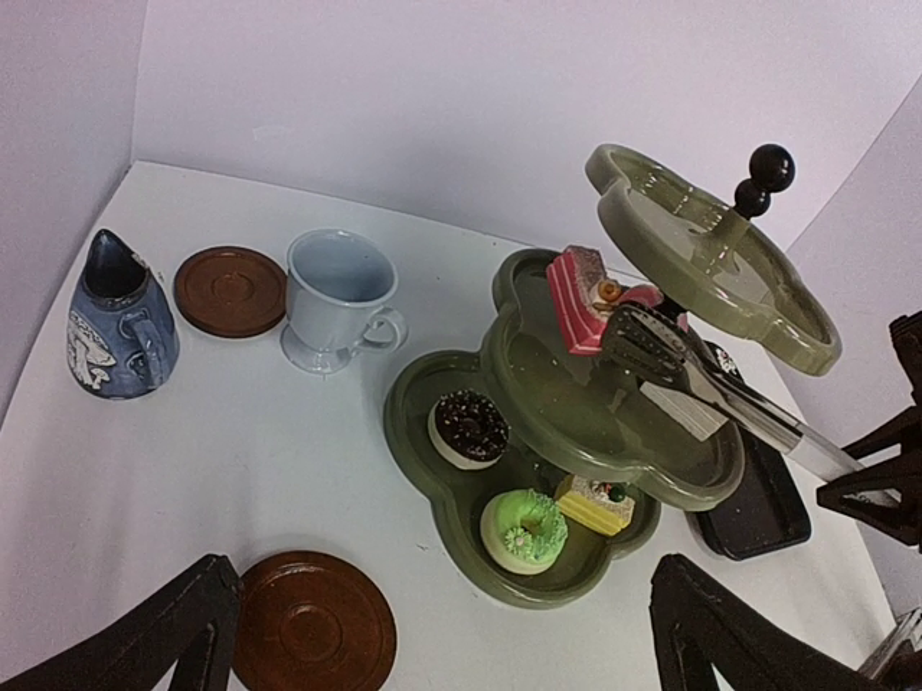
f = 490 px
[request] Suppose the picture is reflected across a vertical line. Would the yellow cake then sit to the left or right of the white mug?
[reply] Left
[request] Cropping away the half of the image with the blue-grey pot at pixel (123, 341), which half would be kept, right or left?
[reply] Right
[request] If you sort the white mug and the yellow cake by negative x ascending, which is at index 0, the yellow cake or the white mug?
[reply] The yellow cake
